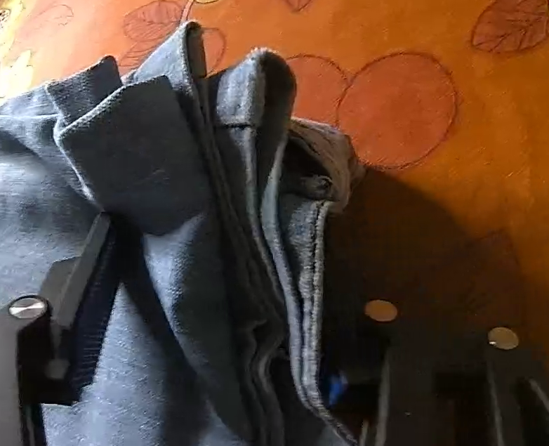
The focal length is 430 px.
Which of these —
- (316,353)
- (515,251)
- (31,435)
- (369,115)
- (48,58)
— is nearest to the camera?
(31,435)

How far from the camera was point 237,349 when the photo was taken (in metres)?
0.107

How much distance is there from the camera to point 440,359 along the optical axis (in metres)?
0.076

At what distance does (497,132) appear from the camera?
4.86 inches

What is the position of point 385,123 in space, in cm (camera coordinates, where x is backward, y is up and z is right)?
(-14.1, 3.2, 3.8)

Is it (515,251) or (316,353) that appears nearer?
(316,353)

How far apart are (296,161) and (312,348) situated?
0.044 meters

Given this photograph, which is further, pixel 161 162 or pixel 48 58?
pixel 48 58

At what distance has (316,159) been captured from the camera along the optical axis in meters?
0.104

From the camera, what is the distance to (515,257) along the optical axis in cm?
11.2

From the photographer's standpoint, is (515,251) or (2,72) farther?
(2,72)

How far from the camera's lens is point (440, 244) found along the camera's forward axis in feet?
0.404

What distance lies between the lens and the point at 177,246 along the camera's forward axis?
0.101m

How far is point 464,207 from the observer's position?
12.3 centimetres

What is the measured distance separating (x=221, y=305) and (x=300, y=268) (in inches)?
0.92

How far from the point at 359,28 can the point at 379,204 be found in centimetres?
7.2

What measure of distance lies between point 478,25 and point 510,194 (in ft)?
0.208

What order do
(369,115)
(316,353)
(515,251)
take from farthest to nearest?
(369,115)
(515,251)
(316,353)

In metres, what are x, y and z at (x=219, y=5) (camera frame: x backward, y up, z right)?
(-0.197, 0.108, -0.026)

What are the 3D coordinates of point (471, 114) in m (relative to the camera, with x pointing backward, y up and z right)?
(-0.128, 0.031, 0.065)

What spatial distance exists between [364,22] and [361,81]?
0.093 ft

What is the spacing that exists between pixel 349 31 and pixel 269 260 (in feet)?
0.351

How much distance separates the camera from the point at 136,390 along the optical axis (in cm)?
11.0
